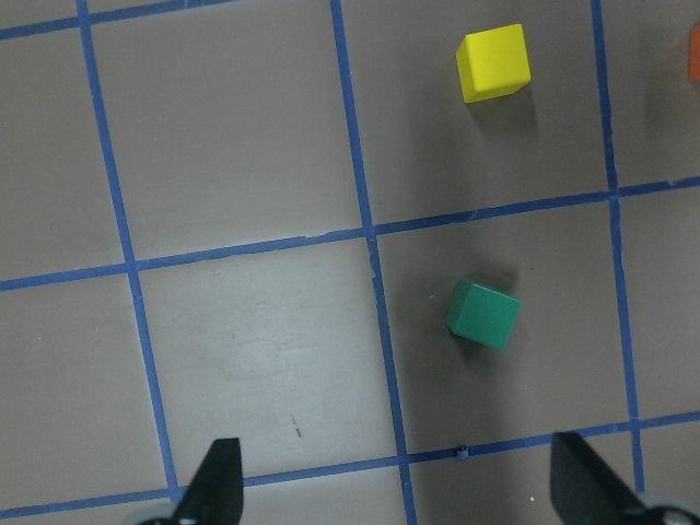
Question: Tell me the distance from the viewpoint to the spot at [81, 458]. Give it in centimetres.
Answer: roughly 52.8 cm

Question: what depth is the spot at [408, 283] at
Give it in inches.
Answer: roughly 20.0 in

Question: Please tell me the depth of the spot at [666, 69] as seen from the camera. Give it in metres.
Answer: roughly 0.487 m

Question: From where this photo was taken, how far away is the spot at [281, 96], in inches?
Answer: roughly 19.3 in

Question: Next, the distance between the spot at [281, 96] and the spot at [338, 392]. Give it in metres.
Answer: roughly 0.301 m

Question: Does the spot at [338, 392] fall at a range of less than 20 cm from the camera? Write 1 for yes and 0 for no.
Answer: 0

